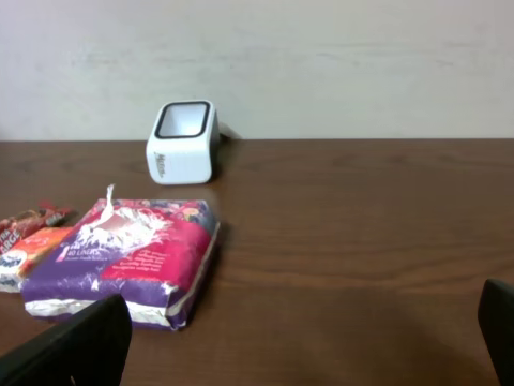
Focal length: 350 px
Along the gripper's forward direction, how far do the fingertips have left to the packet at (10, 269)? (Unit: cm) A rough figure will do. 18 cm
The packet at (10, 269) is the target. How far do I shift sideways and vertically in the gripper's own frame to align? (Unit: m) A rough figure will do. 0.26 m to the left, then 0.12 m down
